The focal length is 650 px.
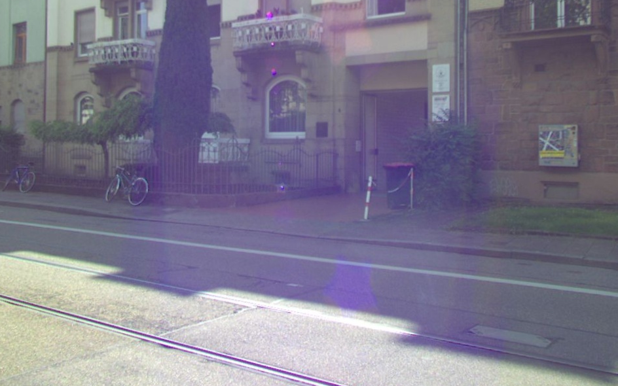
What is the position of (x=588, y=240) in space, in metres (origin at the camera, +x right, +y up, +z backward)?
(4.52, -0.72, -11.02)

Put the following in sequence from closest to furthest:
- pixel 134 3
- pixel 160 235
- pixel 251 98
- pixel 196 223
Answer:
pixel 160 235
pixel 196 223
pixel 251 98
pixel 134 3

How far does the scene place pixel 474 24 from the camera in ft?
58.5

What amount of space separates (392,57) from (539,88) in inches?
165

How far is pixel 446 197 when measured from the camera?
1620cm

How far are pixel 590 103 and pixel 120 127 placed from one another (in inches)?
493

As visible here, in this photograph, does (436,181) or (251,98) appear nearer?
(436,181)

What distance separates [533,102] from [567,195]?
96.5 inches

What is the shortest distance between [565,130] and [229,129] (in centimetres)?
922

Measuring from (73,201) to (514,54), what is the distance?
12.2 m

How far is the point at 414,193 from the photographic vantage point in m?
15.4

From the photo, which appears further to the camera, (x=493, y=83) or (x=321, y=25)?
(x=321, y=25)

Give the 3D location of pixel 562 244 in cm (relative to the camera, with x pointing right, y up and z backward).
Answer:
(399, -76, -1074)

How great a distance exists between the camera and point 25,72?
3012 centimetres

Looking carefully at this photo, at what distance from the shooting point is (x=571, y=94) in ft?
54.4

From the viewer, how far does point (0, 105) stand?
31507 millimetres

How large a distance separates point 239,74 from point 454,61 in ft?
25.6

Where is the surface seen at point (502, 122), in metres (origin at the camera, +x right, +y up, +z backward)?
(5.13, 1.86, -17.62)

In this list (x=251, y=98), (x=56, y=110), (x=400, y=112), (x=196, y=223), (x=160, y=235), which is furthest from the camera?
(x=56, y=110)

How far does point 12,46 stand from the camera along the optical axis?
31.0 m

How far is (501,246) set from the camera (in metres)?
10.8

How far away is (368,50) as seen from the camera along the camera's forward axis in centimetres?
1947

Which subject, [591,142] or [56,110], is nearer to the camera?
[591,142]
